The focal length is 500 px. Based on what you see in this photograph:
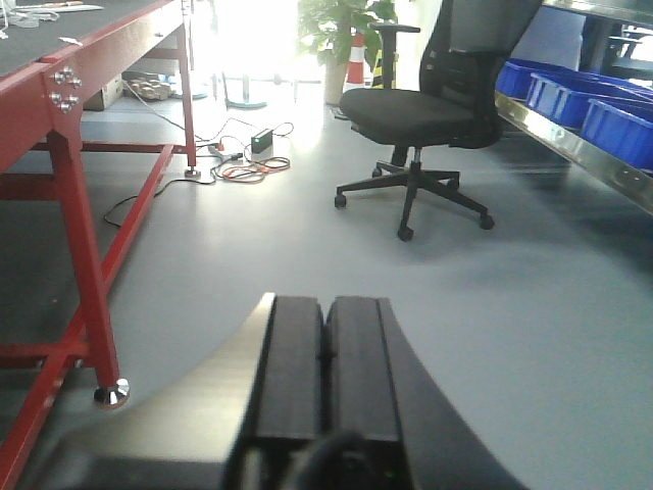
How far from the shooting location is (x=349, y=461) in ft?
0.246

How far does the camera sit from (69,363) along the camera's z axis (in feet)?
3.583

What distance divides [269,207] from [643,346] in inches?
53.20

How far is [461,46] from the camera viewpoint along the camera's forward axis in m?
2.011

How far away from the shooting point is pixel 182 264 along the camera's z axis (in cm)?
166.3

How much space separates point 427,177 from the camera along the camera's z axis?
2057mm

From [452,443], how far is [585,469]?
124.6cm

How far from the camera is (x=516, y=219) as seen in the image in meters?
2.127

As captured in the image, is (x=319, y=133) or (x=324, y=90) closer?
(x=319, y=133)

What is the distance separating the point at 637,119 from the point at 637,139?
0.068m

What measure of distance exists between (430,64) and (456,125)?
48.3cm

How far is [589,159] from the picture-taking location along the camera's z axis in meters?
1.922

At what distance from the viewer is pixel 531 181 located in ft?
8.300

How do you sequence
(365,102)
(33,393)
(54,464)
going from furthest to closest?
(365,102)
(33,393)
(54,464)

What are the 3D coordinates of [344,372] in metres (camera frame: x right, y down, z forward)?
(0.005, 0.027, 0.091)

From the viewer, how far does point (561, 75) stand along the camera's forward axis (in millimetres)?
2451

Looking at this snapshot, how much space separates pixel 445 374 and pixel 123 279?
0.990m

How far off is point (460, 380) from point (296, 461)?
4.290 ft

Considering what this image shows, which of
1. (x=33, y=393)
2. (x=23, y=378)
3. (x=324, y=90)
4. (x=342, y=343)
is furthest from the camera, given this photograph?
(x=324, y=90)

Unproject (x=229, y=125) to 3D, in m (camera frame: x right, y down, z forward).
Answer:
(-0.505, -0.577, 2.992)

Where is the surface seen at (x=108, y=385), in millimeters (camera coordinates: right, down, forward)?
(-464, 368, 1148)

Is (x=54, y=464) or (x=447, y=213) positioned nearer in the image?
(x=54, y=464)

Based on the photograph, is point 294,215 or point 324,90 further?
point 324,90
